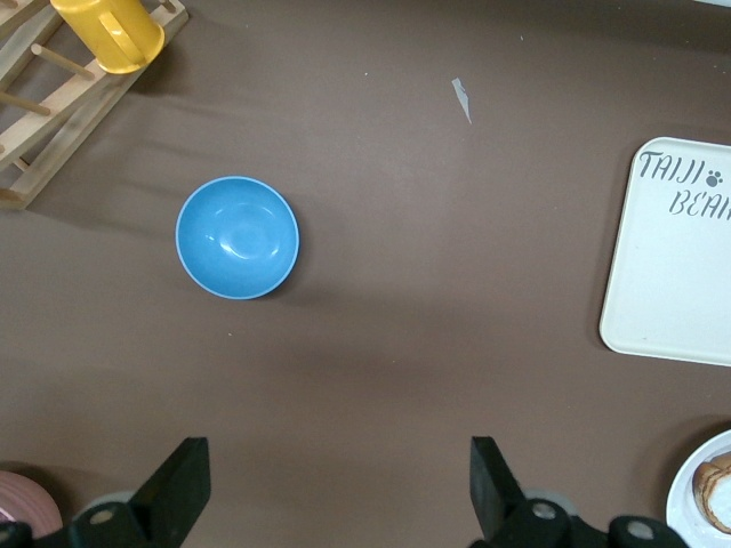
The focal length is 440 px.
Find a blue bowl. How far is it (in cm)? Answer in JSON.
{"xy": [238, 238], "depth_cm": 52.5}
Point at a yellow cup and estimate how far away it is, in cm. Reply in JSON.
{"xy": [109, 32], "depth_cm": 40.7}
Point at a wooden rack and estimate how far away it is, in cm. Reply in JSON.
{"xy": [46, 126], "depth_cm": 45.2}
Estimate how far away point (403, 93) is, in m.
0.52
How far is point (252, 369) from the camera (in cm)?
55.9
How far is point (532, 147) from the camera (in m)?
0.53
